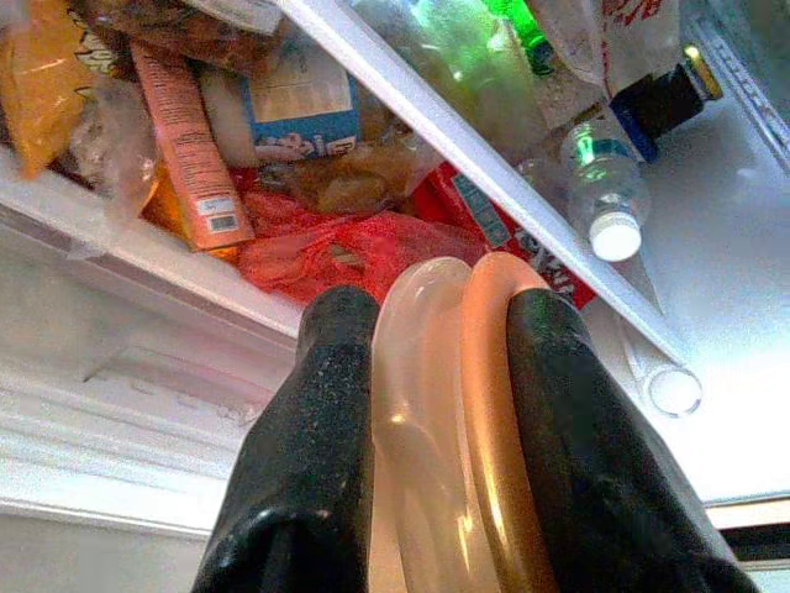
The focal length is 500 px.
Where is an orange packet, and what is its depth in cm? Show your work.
Location: (212, 210)
Edges: (160, 149), (210, 134)
Apparent span = sqrt((210 - 160)^2 + (149 - 134)^2) = 52 px
True span ≈ 3.5 cm
Distance from the camera = focal length * true span / apparent span = 500 * 3.5 / 52 = 33.7 cm
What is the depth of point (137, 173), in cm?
32.4
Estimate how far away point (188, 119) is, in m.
0.339
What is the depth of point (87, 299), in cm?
41.6
